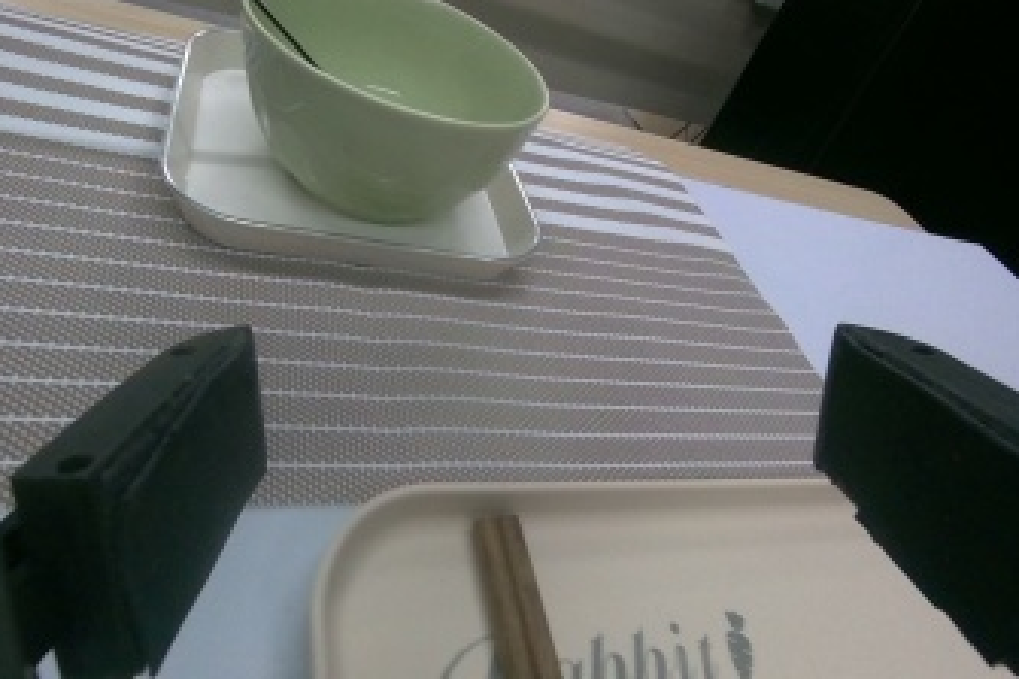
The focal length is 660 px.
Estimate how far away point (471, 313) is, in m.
0.261
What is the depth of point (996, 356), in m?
0.413
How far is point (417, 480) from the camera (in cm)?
19.8
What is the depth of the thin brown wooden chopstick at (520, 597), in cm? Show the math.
Physical size ≈ 1.4 cm
Edge pixels: (489, 606), (539, 592)
Size in pixels = √((539 - 489)² + (606 - 592)²) = 52 px
Depth = focal length · physical size / size in pixels = 660 · 1.4 / 52 = 17.8 cm
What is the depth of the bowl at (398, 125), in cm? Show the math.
Physical size ≈ 10.4 cm
Edge pixels: (242, 32), (508, 165)
Size in pixels = √((508 - 242)² + (165 - 32)²) = 297 px
Depth = focal length · physical size / size in pixels = 660 · 10.4 / 297 = 23.1 cm
